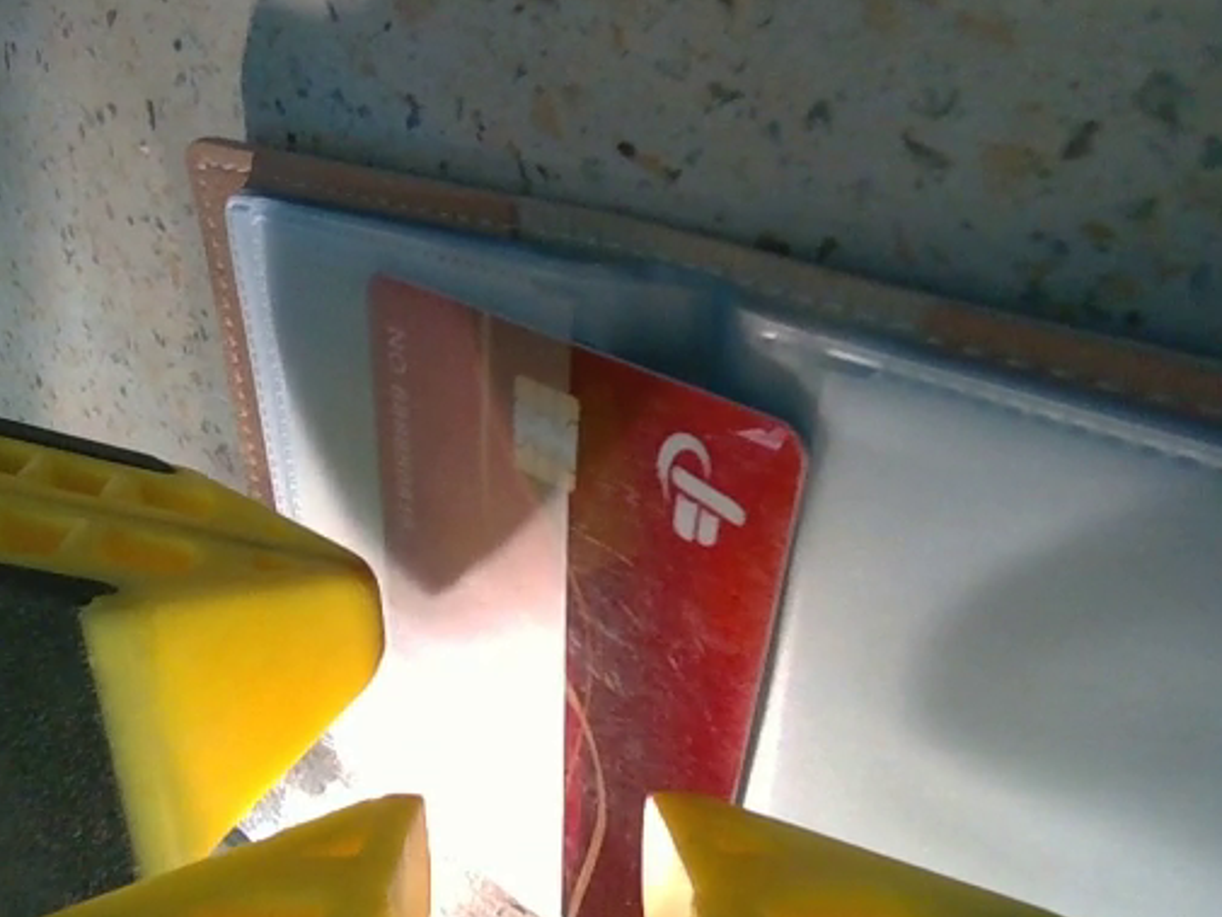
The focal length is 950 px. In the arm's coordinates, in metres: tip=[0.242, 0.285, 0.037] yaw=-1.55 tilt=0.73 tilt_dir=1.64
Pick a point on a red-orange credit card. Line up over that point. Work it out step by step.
Red-orange credit card: at (627, 497)
Where the gripper would land: (643, 742)
Error right in the image ≈ -0.003 m
Error up in the image ≈ 0.030 m
Image right, in the arm's axes = (cos(yaw), sin(yaw)) = (cos(-1.55), sin(-1.55)) = (0.021, -1.000)
Image up, in the arm's axes = (-sin(yaw), cos(yaw)) = (1.000, 0.021)
Move = error right × image right + error up × image up = -0.003 × (0.021, -1.000) + 0.030 × (1.000, 0.021) = (0.030, 0.004) m
Target = tip + move = (0.242, 0.285) + (0.030, 0.004) = (0.272, 0.289) m
Distance to move = √(0.030² + 0.004²) = 0.030 m
Lined up before the move (within 0.02 m)? 0.030 ≥ 0.02, so no
